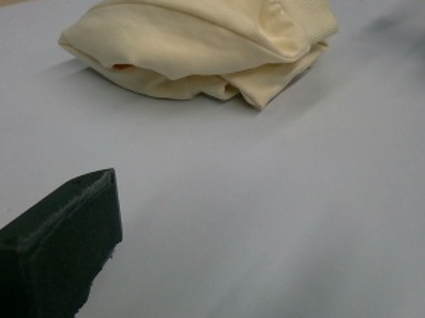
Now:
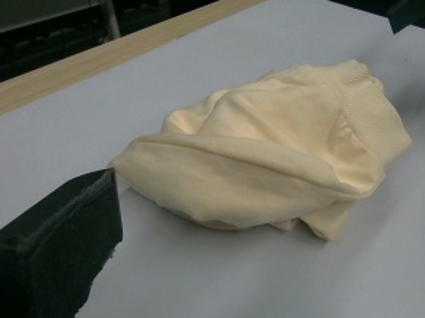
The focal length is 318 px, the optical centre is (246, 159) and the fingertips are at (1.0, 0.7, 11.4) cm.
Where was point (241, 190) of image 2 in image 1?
[172, 38]
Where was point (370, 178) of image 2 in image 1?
[295, 46]
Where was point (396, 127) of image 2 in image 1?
[323, 9]
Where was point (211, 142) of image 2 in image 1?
out of view
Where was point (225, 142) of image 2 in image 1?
out of view
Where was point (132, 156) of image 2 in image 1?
[80, 23]
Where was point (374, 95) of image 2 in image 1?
out of view
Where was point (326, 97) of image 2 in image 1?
out of view
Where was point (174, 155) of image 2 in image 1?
[115, 12]
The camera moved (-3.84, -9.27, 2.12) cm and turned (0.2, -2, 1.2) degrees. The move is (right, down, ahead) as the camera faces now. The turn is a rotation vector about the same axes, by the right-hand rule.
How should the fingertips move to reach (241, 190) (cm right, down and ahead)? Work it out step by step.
Match in image 1: (172, 38)
Lens distortion: small
Without the rotation = (172, 38) rotated by (-0.2, 2, -1.2) degrees = (181, 42)
Disparity in y = 42 − 190 = -148 px
Pixels from centre = 42 − 159 = -117 px
Depth = (focal length × move down − pixels from centre × move ahead) / disparity = (318 × (-9.27) − (-117) × 2.12) / (-148) = (-2947.86 − (-248.04)) / (-148) = -2699.82 / (-148) = 18.2 cm
Right of the camera = (x − centre x) × depth / focal length = (241 − 246) × 18.2 / 318 = -0.3 cm
Down from the camera = (y − centre y) × depth / focal length = (190 − 159) × 18.2 / 318 = 1.8 cm
From the fingertips = (right, down, depth) − fingertips = (-0.3, 1.8, 18.2) − (1.0, 0.7, 11.4) = (-1.3, 1.1, 6.8) cm
Between the fingers? no
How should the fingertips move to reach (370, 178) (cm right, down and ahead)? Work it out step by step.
Match in image 1: (295, 46)
Lens distortion: small
Without the rotation = (295, 46) rotated by (-0.2, 2, -1.2) degrees = (304, 45)
Disparity in y = 45 − 178 = -133 px
Pixels from centre = 45 − 159 = -114 px
Depth = (focal length × move down − pixels from centre × move ahead) / disparity = (318 × (-9.27) − (-114) × 2.12) / (-133) = (-2947.86 − (-241.68)) / (-133) = -2706.18 / (-133) = 20.3 cm
Right of the camera = (x − centre x) × depth / focal length = (370 − 246) × 20.3 / 318 = 7.9 cm
Down from the camera = (y − centre y) × depth / focal length = (178 − 159) × 20.3 / 318 = 1.2 cm
From the fingertips = (right, down, depth) − fingertips = (7.9, 1.2, 20.3) − (1.0, 0.7, 11.4) = (6.9, 0.5, 8.9) cm
Between the fingers? no
